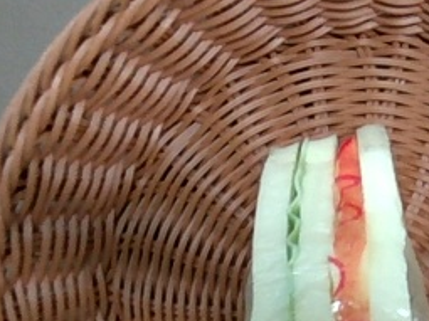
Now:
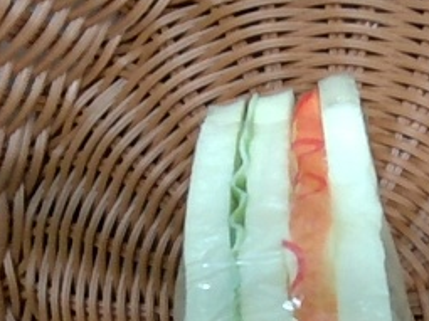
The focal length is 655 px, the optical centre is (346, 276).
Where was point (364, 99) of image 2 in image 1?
[393, 142]
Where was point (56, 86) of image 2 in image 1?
[144, 129]
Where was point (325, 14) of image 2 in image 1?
[363, 72]
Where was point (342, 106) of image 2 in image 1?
[375, 150]
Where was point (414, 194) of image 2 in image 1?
out of view
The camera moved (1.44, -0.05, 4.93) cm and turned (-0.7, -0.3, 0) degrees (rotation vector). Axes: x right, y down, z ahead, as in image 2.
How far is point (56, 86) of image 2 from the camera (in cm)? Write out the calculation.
Match in image 1: (144, 129)
Lens distortion: small
Without the rotation = (144, 129) rotated by (0.7, 0.3, 0) degrees = (147, 121)
Disparity in x = 147 - 56 = 91 px
Pixels from centre = 147 - 346 = -199 px
Depth = (focal length * move right - pixels from centre * move ahead) / disparity = (655 * 1.44 - (-199) * 4.93) / 91 = (943.2 - (-981.07)) / 91 = 1924.27 / 91 = 21.1 cm
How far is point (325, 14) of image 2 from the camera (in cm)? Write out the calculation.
Match in image 1: (363, 72)
Lens distortion: small
Without the rotation = (363, 72) rotated by (0.7, 0.3, 0) degrees = (367, 63)
Disparity in y = 63 - 14 = 49 px
Pixels from centre = 63 - 276 = -213 px
Depth = (focal length * move down - pixels from centre * move ahead) / disparity = (655 * (-0.05) - (-213) * 4.93) / 49 = (-32.75 - (-1050.09)) / 49 = 1017.34 / 49 = 20.8 cm
